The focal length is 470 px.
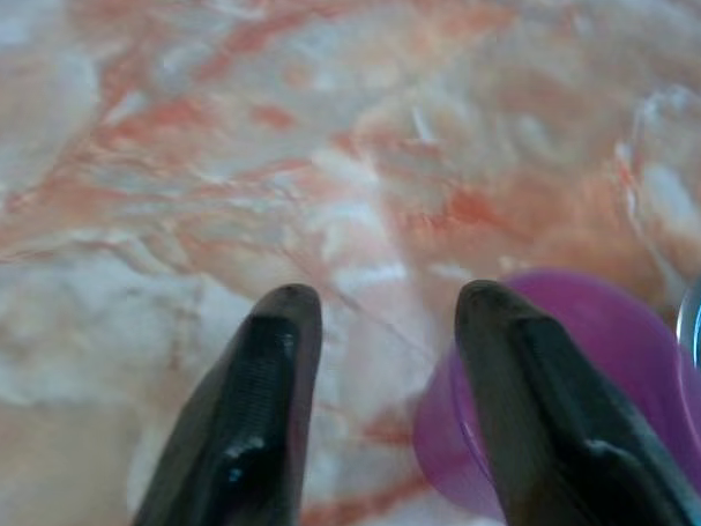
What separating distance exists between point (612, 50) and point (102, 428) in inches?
15.69

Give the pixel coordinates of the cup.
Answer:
(639, 350)

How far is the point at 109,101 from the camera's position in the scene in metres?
0.27

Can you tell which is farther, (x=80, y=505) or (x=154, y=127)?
(x=154, y=127)

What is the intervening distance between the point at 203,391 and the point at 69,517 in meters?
0.15

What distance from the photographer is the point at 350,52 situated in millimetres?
315

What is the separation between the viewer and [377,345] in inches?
8.24

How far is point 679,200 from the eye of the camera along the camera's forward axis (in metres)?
0.28

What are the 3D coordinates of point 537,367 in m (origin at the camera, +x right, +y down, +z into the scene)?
(0.026, 0.015, 0.066)

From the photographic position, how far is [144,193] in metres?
0.24

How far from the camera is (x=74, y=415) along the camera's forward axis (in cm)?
18.3

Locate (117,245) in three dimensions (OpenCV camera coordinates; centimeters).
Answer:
(-11.2, -0.8, 22.4)

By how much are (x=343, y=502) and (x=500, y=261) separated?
0.14m

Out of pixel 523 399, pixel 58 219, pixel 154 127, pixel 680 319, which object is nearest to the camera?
pixel 523 399

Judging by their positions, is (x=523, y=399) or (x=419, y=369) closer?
(x=523, y=399)

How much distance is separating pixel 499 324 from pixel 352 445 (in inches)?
5.00

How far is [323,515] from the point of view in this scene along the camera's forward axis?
17.3cm

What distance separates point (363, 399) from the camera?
19.6 cm
